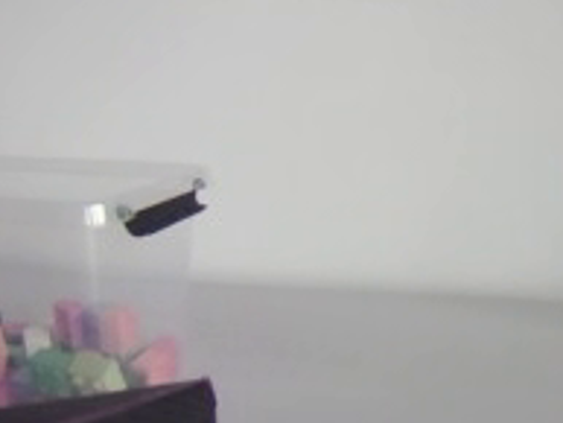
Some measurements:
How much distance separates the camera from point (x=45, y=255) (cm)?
41.2 centimeters

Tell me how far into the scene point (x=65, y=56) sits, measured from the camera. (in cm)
84.1 centimeters

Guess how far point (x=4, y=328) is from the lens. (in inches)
17.7 inches

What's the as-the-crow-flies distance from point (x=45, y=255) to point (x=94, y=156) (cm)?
46.7 centimeters

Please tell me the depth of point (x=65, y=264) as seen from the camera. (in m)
0.410 meters

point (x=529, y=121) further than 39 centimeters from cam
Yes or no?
yes

